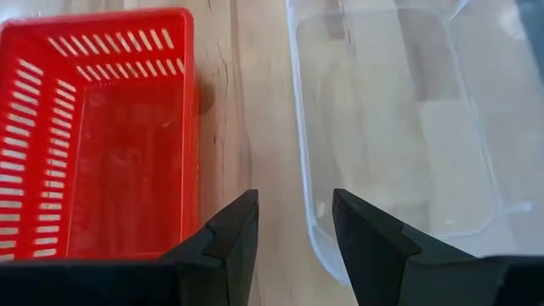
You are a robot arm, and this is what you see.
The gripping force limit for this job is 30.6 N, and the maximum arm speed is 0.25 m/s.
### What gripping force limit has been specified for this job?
30.6 N.

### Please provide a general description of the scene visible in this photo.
A red plastic basket with slotted sides and a clear plastic container stand side by side on a light wooden surface. Both appear to be empty. The black fingers of a gripper extend into the view from the bottom edge.

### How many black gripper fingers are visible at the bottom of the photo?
Two.

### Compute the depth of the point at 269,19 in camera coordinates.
22.1 centimetres.

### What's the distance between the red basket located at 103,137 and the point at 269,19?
15.6 centimetres.

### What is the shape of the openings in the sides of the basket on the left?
Narrow, elongated slots.

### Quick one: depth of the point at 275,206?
18.5 centimetres.

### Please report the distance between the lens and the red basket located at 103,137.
19.9 centimetres.

